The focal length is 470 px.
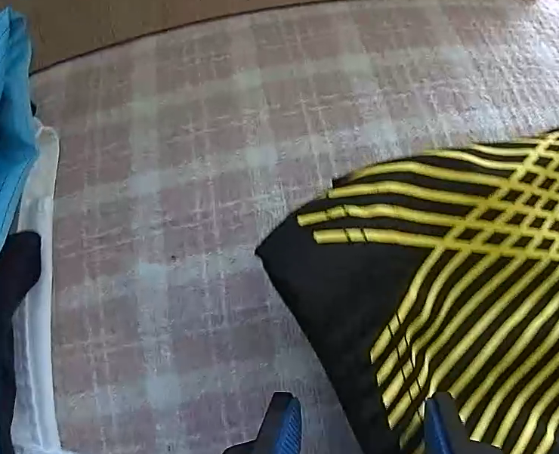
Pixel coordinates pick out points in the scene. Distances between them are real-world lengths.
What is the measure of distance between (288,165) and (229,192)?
2.5 centimetres

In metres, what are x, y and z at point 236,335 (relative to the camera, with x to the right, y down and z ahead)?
(-0.015, 0.037, 0.157)

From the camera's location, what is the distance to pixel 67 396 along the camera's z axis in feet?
0.49

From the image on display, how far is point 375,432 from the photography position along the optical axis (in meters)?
0.13

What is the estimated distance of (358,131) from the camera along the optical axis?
18.6 cm

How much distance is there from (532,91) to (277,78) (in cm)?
11.9

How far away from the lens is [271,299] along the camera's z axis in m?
0.16

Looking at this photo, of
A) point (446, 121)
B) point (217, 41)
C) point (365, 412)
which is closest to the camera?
point (365, 412)

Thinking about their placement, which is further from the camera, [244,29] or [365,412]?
[244,29]

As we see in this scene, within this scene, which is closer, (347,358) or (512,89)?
(347,358)

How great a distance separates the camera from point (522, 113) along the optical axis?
187 mm

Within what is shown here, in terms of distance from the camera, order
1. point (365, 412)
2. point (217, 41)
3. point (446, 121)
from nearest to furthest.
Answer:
point (365, 412) → point (446, 121) → point (217, 41)

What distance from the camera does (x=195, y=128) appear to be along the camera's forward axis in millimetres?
192

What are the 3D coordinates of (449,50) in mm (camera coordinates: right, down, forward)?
(78, -87, 203)

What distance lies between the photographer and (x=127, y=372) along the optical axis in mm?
154

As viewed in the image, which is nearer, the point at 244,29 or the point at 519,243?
the point at 519,243

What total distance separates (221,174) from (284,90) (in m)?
0.05

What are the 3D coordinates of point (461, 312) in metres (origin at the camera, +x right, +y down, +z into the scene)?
(0.057, 0.026, 0.137)

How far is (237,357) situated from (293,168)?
0.07 meters

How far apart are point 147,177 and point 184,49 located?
0.07 m

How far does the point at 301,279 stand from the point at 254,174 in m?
0.05

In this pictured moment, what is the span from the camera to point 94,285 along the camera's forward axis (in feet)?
0.55

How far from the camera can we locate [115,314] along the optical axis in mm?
163
